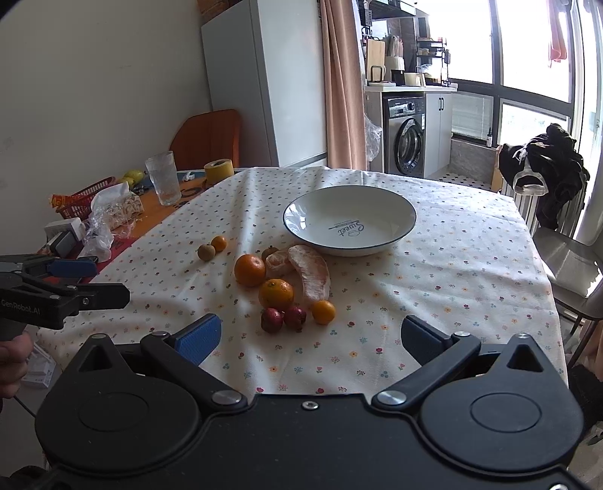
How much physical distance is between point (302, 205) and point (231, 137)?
0.917 m

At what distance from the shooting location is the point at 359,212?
1.580ft

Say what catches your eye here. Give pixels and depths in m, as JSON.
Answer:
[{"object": "empty white bowl", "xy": [405, 225], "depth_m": 0.400}, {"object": "tangerine", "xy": [276, 294], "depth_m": 0.307}, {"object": "peeled pomelo segment", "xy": [310, 273], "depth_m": 0.335}, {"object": "floral tablecloth", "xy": [470, 271], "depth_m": 0.337}]

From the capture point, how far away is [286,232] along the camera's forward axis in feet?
1.537

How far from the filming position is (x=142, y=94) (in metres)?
1.089

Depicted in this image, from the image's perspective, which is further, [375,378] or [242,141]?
[242,141]

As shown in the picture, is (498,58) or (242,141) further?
(498,58)

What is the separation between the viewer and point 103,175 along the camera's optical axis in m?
1.088

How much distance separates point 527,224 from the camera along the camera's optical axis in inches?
41.66

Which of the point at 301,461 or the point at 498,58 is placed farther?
the point at 498,58

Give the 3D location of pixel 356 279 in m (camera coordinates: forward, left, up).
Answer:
(0.356, -0.059, -0.039)

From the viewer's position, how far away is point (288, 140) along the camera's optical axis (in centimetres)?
121.8

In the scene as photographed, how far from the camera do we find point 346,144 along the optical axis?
139.9 cm

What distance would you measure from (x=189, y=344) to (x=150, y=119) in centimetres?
151.1

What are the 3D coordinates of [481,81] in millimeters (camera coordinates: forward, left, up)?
(2016, -1690, 1640)

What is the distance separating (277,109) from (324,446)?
4.130 ft

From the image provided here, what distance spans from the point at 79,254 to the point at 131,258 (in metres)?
0.213

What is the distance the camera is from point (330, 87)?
1.236 m
